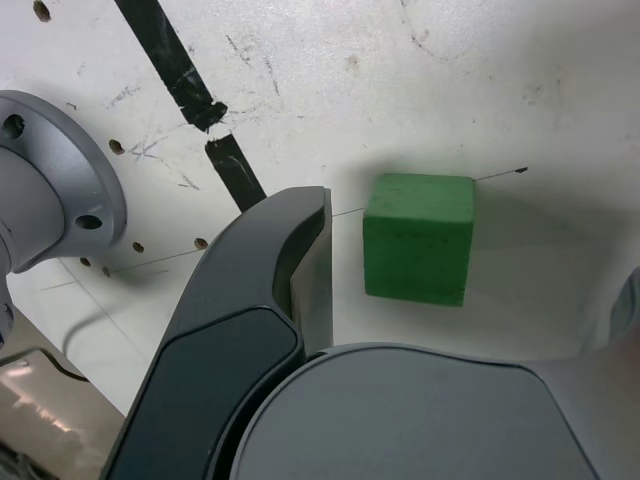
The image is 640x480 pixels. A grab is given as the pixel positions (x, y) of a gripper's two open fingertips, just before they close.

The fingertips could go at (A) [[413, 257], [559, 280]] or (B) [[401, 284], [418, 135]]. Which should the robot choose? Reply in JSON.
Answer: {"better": "B", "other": "finger_hits_object"}

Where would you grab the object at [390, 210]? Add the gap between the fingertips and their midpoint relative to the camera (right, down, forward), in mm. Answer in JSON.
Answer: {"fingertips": [[353, 216], [498, 226]], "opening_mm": 59, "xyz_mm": [44, -8, 163]}

